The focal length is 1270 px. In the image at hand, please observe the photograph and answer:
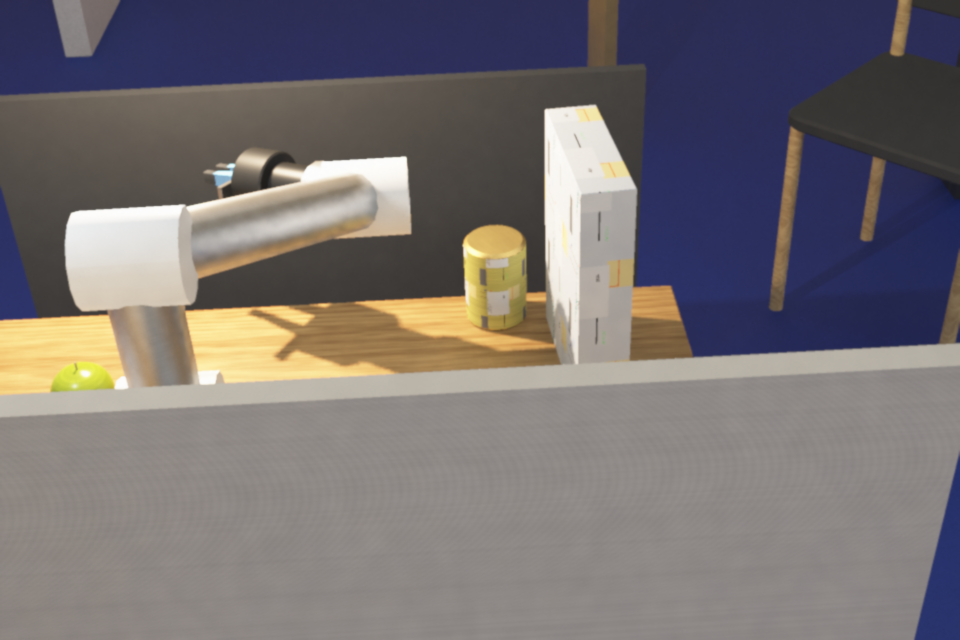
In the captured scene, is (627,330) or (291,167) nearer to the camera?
(627,330)

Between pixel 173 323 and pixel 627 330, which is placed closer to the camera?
pixel 173 323

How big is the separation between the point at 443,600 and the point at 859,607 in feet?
0.867

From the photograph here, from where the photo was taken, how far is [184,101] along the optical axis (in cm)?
178.7

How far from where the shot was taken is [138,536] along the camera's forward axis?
2.438ft

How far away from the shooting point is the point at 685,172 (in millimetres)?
3259

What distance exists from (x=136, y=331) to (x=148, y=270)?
7.4 cm

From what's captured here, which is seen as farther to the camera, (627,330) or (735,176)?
(735,176)

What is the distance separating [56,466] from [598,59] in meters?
2.864

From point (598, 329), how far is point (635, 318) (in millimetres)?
224

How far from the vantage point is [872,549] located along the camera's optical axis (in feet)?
2.550

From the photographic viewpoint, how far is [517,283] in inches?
59.70

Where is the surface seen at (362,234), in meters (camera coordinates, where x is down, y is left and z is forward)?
(-0.095, 0.131, 1.415)

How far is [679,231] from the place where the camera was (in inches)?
118.97

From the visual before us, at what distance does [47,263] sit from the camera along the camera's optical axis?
192.8 cm

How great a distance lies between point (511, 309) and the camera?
153.1cm

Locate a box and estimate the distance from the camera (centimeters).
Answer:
(588, 238), 128.0 centimeters

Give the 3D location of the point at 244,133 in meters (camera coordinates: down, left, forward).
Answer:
(-0.267, 0.337, 1.819)
